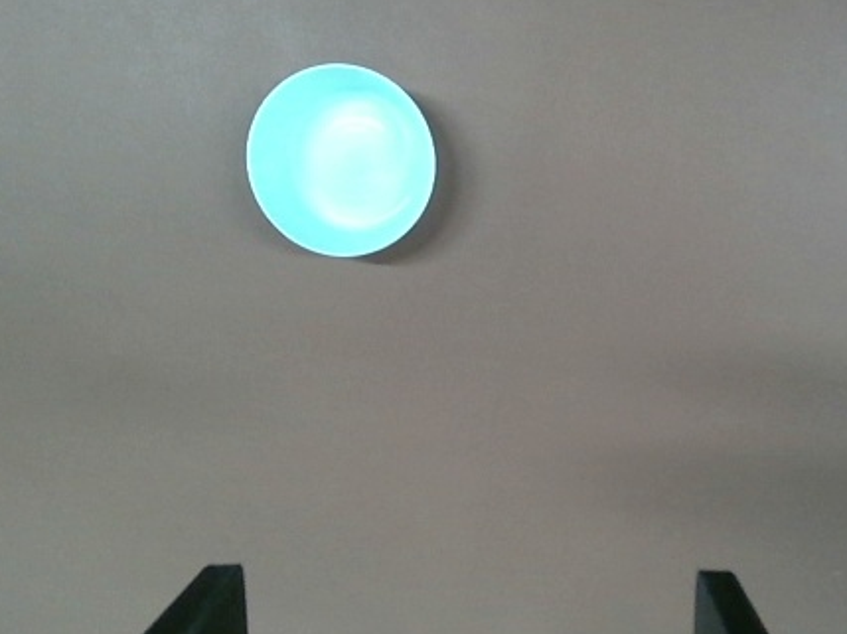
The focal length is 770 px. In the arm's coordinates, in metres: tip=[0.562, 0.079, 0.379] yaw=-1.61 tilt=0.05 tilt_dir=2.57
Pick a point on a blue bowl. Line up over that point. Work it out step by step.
Blue bowl: at (340, 149)
Where the gripper would land: (521, 307)
Offset right in the picture: about -0.120 m
Offset up in the picture: about 0.110 m
Picture right, in the arm's axes = (cos(yaw), sin(yaw)) = (cos(-1.61), sin(-1.61)) = (-0.039, -0.999)
Picture up, in the arm's axes = (-sin(yaw), cos(yaw)) = (0.999, -0.039)
Move = offset right * picture right + offset up * picture up = -0.120 * (-0.039, -0.999) + 0.110 * (0.999, -0.039) = (0.115, 0.116) m
Target = tip + move = (0.562, 0.079) + (0.115, 0.116) = (0.677, 0.195) m
Distance to move = sqrt(0.115^2 + 0.116^2) = 0.163 m
Lined up before the move (within 0.02 m)? 0.163 >= 0.02, so no
